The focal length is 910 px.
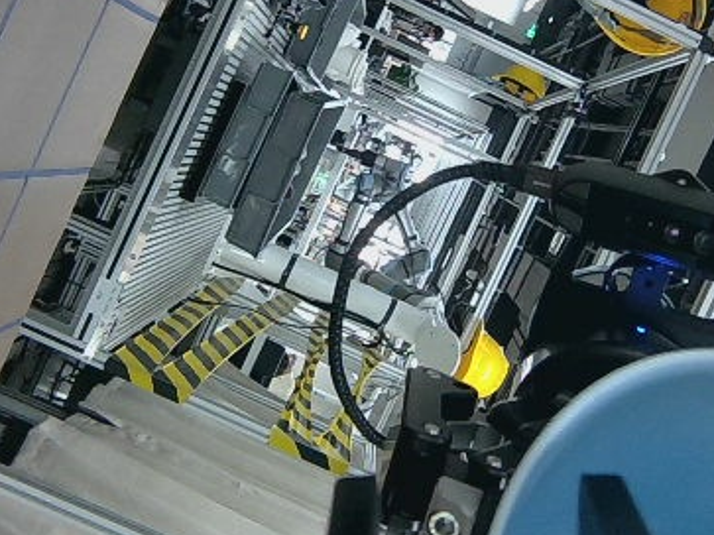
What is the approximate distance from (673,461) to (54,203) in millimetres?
1163

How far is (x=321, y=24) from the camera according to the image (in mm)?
2298

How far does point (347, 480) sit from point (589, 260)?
9.90 inches

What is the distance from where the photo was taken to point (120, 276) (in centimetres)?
187.7

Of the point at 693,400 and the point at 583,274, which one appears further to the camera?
the point at 583,274

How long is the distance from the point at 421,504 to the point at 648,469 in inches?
2.46

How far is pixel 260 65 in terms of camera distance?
2113mm

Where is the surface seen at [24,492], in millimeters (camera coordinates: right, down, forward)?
(-506, 342, 1454)

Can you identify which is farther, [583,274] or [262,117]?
[262,117]

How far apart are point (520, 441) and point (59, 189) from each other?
1.109 metres

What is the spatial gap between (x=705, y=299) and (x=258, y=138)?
1761mm

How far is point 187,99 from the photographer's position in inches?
71.36

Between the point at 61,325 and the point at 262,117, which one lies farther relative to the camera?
the point at 262,117

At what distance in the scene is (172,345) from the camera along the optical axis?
2.207 metres

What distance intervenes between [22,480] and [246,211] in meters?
0.822

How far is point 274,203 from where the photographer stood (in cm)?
209.5

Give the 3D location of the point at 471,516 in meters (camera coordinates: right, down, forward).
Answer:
(0.027, 0.059, 0.220)

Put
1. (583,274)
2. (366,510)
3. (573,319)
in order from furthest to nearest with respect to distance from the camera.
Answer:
(583,274) → (573,319) → (366,510)

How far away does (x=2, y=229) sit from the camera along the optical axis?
3.691 feet

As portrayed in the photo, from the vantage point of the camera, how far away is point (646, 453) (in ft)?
0.672

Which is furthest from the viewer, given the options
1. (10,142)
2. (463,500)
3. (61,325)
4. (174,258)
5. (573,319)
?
(174,258)

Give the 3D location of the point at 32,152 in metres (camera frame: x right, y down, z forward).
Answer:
(-0.383, -0.137, 1.096)

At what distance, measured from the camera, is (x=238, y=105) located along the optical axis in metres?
2.006
